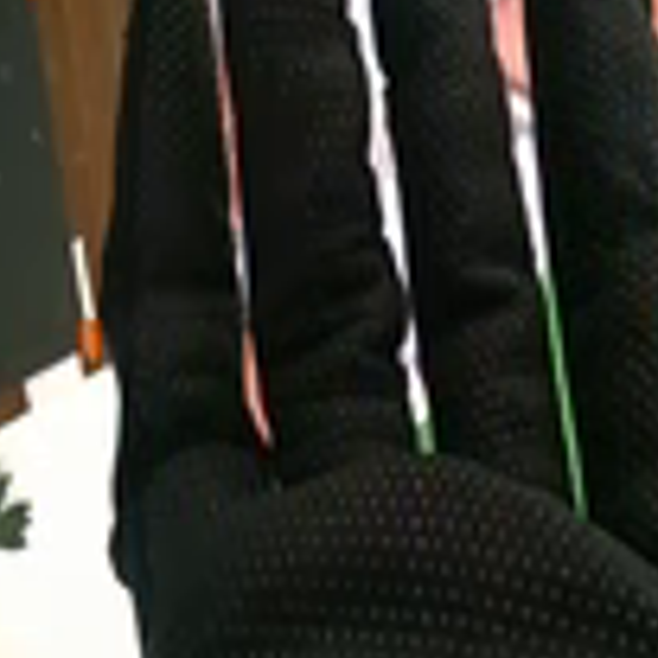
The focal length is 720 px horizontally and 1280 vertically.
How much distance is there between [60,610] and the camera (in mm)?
335

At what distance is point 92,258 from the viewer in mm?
402

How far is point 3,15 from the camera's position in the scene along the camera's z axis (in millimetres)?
361

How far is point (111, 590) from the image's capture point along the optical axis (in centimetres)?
37.2

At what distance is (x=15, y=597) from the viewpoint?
0.312m

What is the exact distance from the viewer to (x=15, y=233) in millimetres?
346
